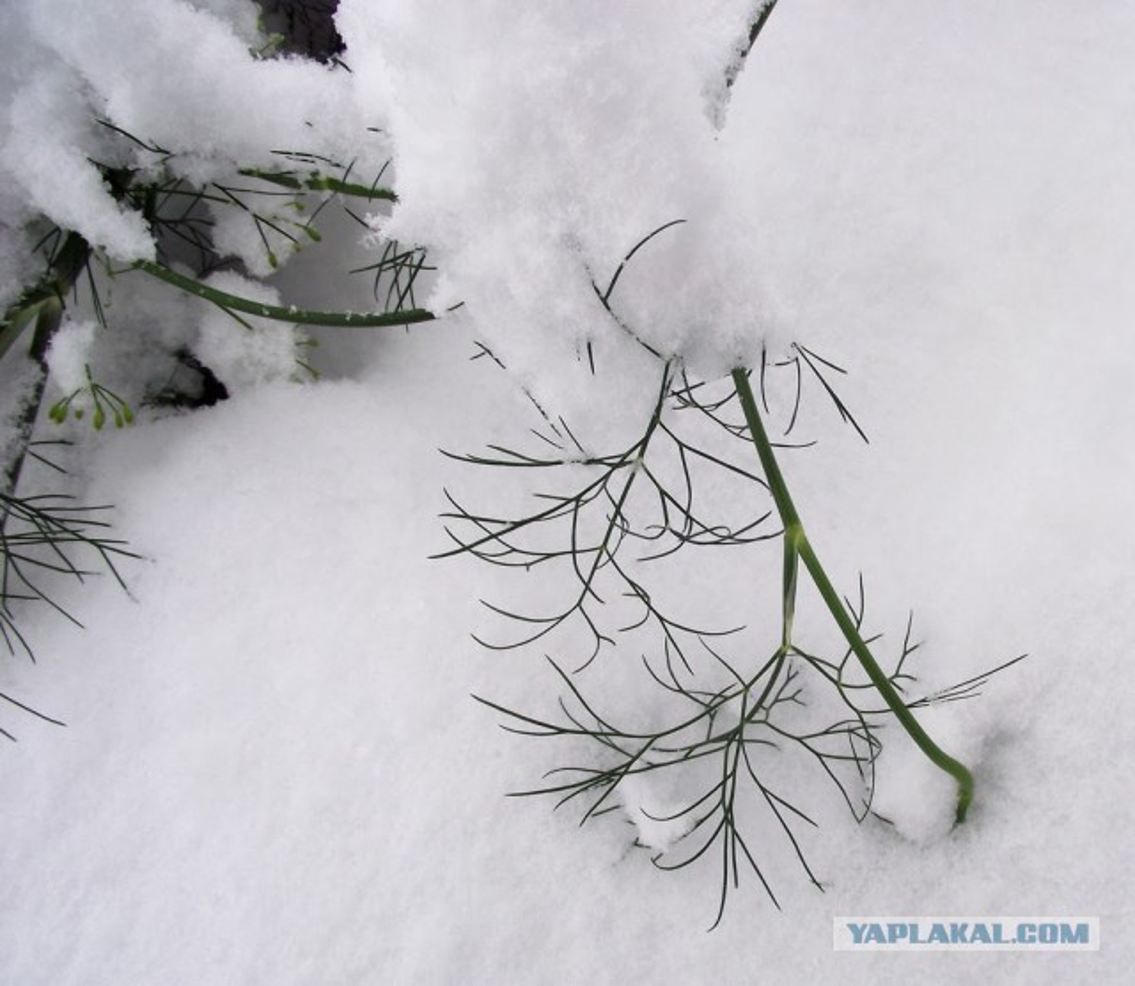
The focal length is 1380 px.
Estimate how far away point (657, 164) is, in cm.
34.4
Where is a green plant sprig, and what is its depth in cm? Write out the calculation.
Position in the image: (832, 600)
Endpoints: (733, 373), (963, 820)
Span in the image = √((963 − 733)² + (820 − 373)²) = 503 px
Physical span ≈ 14.0 cm
Depth = focal length × physical span / span in the image = 1380 × 14.0 / 503 = 38.4 cm
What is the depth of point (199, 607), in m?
0.466
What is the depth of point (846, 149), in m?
0.483
